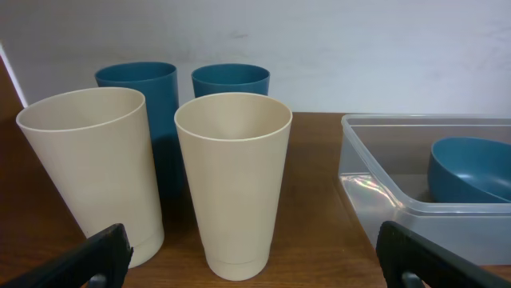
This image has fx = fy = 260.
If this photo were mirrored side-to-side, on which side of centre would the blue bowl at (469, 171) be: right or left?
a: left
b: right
a
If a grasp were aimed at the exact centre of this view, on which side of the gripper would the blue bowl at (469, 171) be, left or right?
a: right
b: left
a
